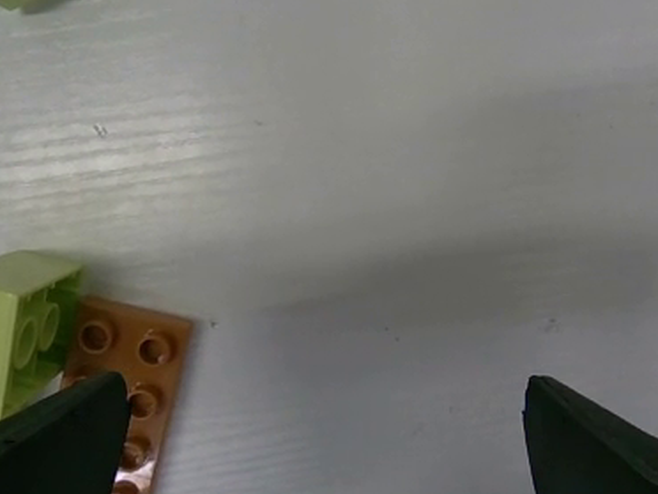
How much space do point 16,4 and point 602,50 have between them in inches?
6.22

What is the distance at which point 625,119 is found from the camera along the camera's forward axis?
7.86 inches

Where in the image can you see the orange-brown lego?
(138, 406)

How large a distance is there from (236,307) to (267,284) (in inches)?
0.45

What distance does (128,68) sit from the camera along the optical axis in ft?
0.636

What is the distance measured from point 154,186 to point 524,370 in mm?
121

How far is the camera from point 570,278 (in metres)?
0.204

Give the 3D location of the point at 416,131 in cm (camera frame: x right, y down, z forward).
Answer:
(2.5, -3.2, 19.8)

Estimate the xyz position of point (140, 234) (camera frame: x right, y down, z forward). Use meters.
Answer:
(-0.053, -0.003, 0.199)

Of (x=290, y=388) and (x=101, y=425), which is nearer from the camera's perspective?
(x=101, y=425)

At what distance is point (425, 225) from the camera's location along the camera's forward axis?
201 mm

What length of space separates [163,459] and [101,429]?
0.078 metres

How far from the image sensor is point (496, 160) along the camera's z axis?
200mm

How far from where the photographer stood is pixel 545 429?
0.427 feet

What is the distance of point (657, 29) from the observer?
19.7 centimetres

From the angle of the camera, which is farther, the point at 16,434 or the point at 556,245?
the point at 556,245

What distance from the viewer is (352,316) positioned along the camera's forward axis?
0.204 metres

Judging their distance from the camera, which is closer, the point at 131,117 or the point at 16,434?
the point at 16,434
